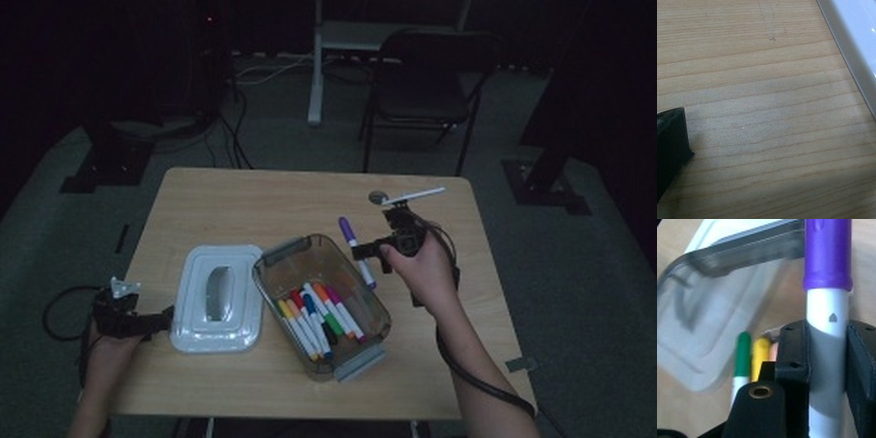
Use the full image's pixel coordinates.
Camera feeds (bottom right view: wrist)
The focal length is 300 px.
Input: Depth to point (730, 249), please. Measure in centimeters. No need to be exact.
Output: 23
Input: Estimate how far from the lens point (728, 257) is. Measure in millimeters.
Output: 236
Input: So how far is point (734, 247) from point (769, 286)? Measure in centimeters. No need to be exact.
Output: 13
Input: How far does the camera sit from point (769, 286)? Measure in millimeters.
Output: 356
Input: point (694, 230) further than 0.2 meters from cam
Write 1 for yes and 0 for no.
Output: 1
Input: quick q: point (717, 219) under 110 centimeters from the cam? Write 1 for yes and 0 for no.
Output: 1
